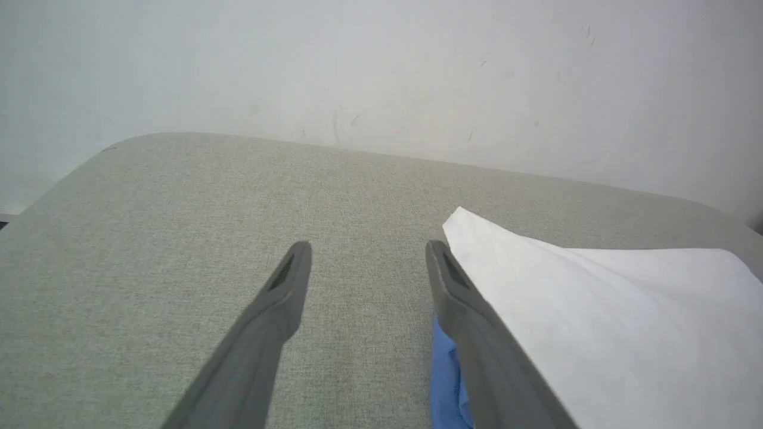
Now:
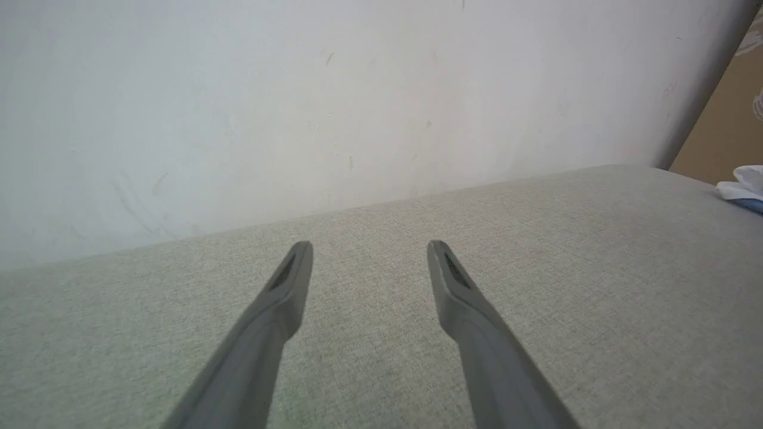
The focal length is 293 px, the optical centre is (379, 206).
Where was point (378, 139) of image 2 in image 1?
[494, 125]
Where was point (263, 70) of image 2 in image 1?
[438, 64]
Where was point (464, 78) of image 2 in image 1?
[573, 96]
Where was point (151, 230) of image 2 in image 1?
[341, 144]
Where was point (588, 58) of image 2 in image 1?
[696, 102]
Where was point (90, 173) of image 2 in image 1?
[327, 102]
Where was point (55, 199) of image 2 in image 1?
[304, 112]
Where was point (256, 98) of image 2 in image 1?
[428, 81]
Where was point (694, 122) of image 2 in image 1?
out of view
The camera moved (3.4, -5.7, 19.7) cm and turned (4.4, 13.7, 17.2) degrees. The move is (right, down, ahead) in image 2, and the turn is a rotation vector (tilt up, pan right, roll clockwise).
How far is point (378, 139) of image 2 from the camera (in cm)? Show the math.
Same point in image 1: (494, 125)
Lens distortion: small
With the camera's turn undone = (494, 125) rotated by (-4.4, -13.7, -17.2) degrees = (395, 134)
Shift in x = 395 - 378 = 17 px
Pixels from centre = 395 - 379 = 16 px
Depth = (focal length * move right - pixels from centre * move ahead) / shift = (293 * 3.4 - 16 * 19.7) / 17 = (996.2 - 315.2) / 17 = 681 / 17 = 40.1 cm
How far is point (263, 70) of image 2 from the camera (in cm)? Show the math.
Same point in image 1: (438, 64)
Lens distortion: small
With the camera's turn undone = (438, 64) rotated by (-4.4, -13.7, -17.2) degrees = (328, 91)
Shift in x = 328 - 263 = 65 px
Pixels from centre = 328 - 379 = -51 px
Depth = (focal length * move right - pixels from centre * move ahead) / shift = (293 * 3.4 - (-51) * 19.7) / 65 = (996.2 - (-1004.7)) / 65 = 2000.9 / 65 = 30.8 cm
